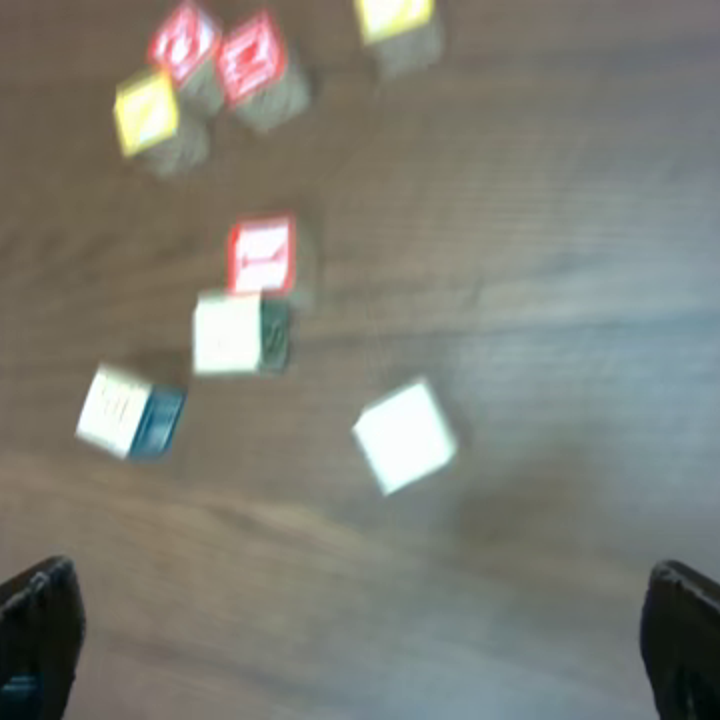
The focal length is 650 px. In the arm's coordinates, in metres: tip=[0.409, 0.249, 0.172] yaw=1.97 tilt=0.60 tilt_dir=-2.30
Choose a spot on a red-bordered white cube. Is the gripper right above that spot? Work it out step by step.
Red-bordered white cube: at (255, 53)
Spot straight below the gripper: (482, 486)
Offset right in the image ≈ -0.093 m
Offset up in the image ≈ 0.187 m
Image right, in the arm's axes = (cos(yaw), sin(yaw)) = (cos(1.97), sin(1.97)) = (-0.389, 0.921)
Image up, in the arm's axes = (-sin(yaw), cos(yaw)) = (-0.921, -0.389)
Move = offset right × image right + offset up × image up = -0.093 × (-0.389, 0.921) + 0.187 × (-0.921, -0.389) = (-0.136, -0.158) m
New position = tip + move = (0.409, 0.249) + (-0.136, -0.158) = (0.273, 0.091) m
Distance to move = √((-0.136)² + (-0.158)²) = 0.208 m
Lined up (within 0.02 m)? 0.208 ≥ 0.02, so no
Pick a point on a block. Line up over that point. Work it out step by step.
Block: at (131, 413)
Spot straight below the gripper: (482, 486)
Offset right in the image ≈ -0.149 m
Offset up in the image ≈ 0.030 m
Image right, in the arm's axes = (cos(yaw), sin(yaw)) = (cos(1.97), sin(1.97)) = (-0.389, 0.921)
Image up, in the arm's axes = (-sin(yaw), cos(yaw)) = (-0.921, -0.389)
Move = offset right × image right + offset up × image up = -0.149 × (-0.389, 0.921) + 0.030 × (-0.921, -0.389) = (0.030, -0.149) m
New position = tip + move = (0.409, 0.249) + (0.030, -0.149) = (0.439, 0.100) m
Distance to move = √(0.030² + (-0.149)²) = 0.152 m
Lined up before moving (within 0.02 m)? 0.152 ≥ 0.02, so no
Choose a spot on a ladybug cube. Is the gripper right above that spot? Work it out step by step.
Ladybug cube: at (185, 49)
Spot straight below the gripper: (482, 486)
Offset right in the image ≈ -0.129 m
Offset up in the image ≈ 0.196 m
Image right, in the arm's axes = (cos(yaw), sin(yaw)) = (cos(1.97), sin(1.97)) = (-0.389, 0.921)
Image up, in the arm's axes = (-sin(yaw), cos(yaw)) = (-0.921, -0.389)
Move = offset right × image right + offset up × image up = -0.129 × (-0.389, 0.921) + 0.196 × (-0.921, -0.389) = (-0.130, -0.195) m
New position = tip + move = (0.409, 0.249) + (-0.130, -0.195) = (0.279, 0.054) m
Distance to move = √((-0.130)² + (-0.195)²) = 0.234 m
Lined up (within 0.02 m)? 0.234 ≥ 0.02, so no
